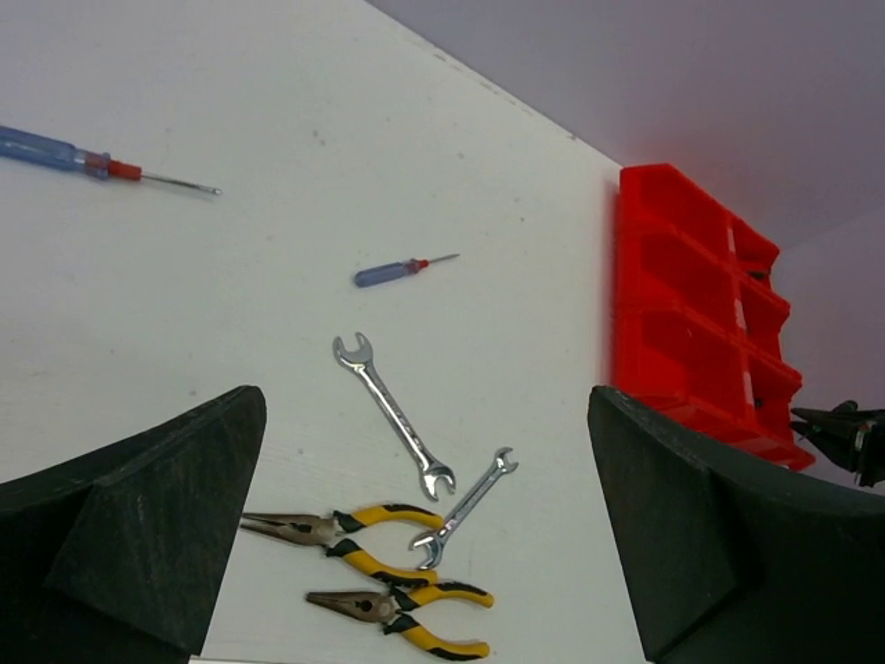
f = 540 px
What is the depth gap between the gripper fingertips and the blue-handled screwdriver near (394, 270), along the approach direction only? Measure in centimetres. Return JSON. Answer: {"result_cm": 30.4}
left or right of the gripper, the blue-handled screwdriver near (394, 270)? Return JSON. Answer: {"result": "left"}
